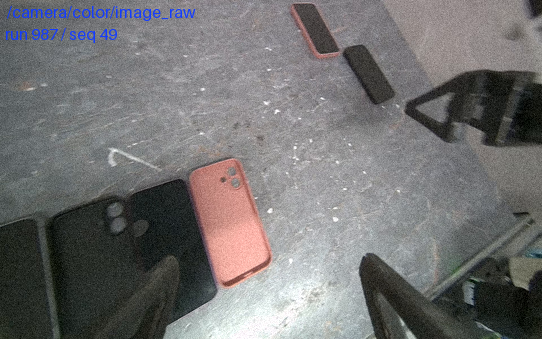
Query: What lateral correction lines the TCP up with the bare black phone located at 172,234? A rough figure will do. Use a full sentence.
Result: Measured left/right from the fingertips, the bare black phone located at 172,234 sits 5 inches to the left.
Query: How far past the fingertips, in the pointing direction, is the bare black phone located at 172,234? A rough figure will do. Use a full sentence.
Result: The bare black phone located at 172,234 lies ahead of the gripper tips, along the gripper axis, by 4 inches.
